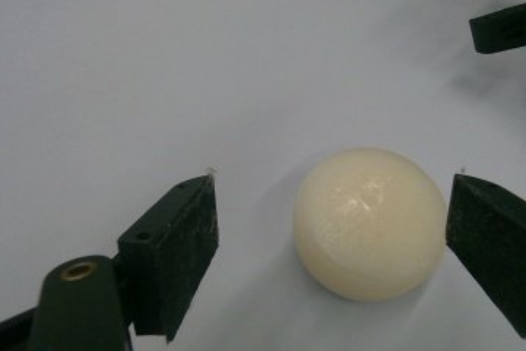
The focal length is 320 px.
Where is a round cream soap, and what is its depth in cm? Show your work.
Pixel: (368, 209)
Opposite edges: (369, 149), (369, 300)
Apparent size = 300 - 149 = 151 px
Real size: about 6.5 cm
Distance from the camera = focal length * real size / apparent size = 320 * 6.5 / 151 = 13.8 cm
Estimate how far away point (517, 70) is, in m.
0.233
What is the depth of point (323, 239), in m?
0.124
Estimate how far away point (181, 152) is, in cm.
18.6
